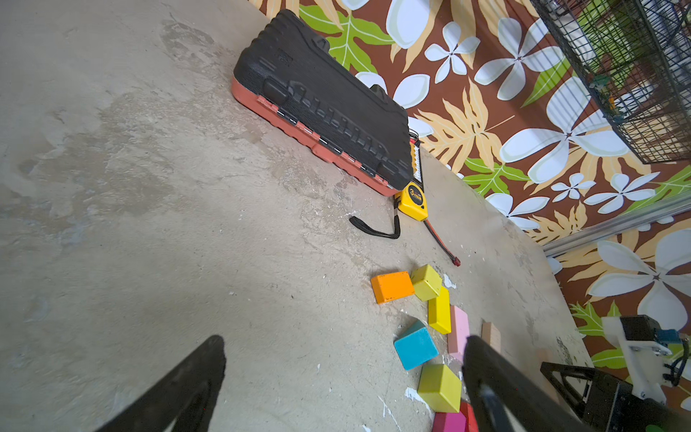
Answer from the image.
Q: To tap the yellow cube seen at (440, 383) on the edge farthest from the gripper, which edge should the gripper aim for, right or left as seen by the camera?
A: Right.
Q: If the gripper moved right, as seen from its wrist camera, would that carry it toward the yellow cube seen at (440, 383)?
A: Yes.
